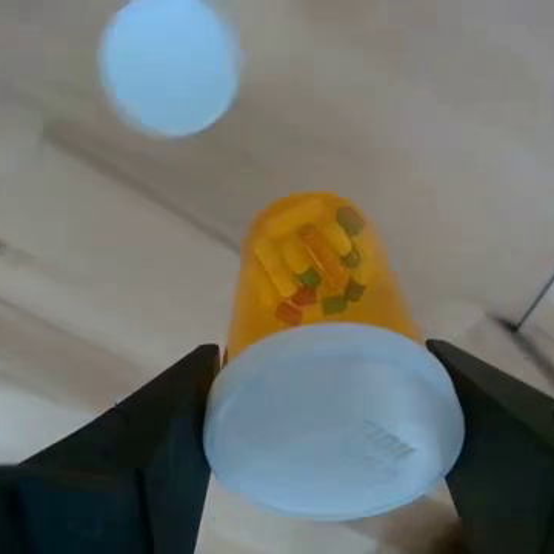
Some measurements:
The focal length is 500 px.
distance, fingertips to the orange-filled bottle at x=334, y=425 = 1in
